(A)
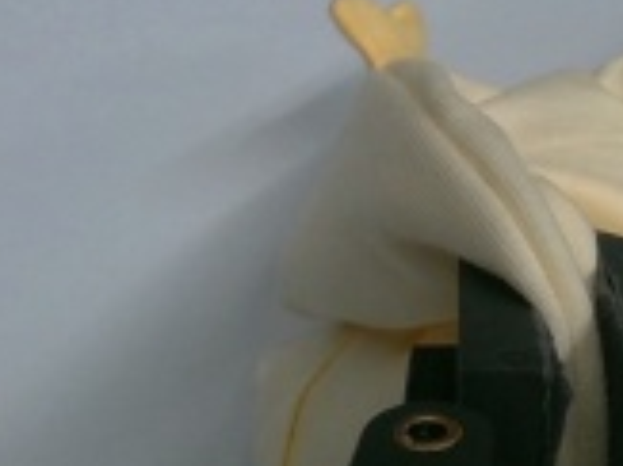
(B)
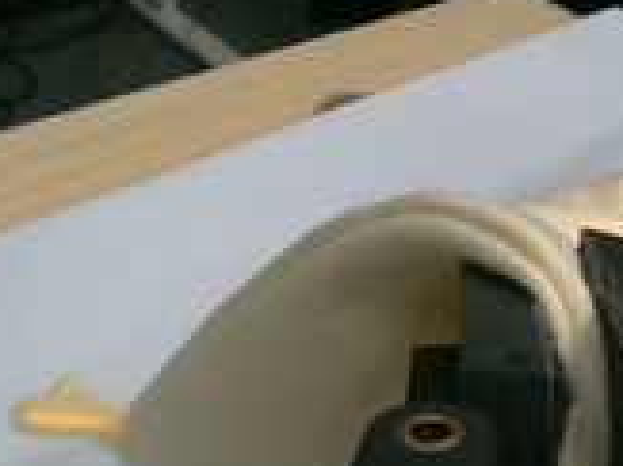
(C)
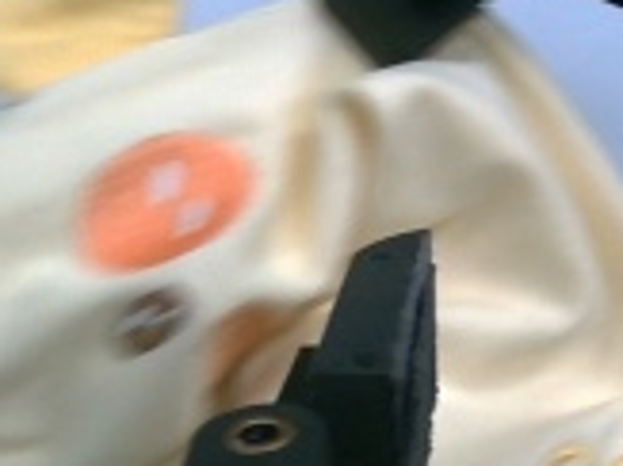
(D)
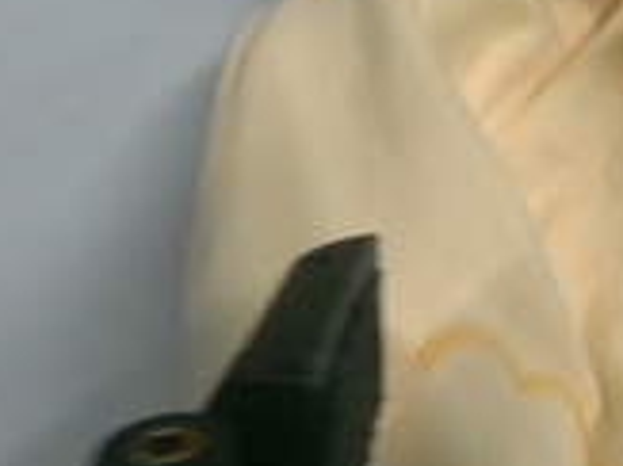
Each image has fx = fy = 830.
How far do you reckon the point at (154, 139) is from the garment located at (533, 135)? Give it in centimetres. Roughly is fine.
Close to 9 cm.
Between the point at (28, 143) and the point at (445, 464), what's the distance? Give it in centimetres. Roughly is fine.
12 cm
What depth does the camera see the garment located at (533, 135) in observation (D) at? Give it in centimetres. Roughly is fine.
Looks like 21 cm.
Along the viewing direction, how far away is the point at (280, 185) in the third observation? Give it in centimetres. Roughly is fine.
The depth is 16 cm.
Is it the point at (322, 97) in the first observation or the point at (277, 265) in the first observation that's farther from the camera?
The point at (322, 97) in the first observation is deeper.
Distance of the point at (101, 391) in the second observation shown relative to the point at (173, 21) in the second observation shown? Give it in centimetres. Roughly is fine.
Estimated: 165 cm.
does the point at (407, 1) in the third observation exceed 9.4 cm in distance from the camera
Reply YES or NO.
YES
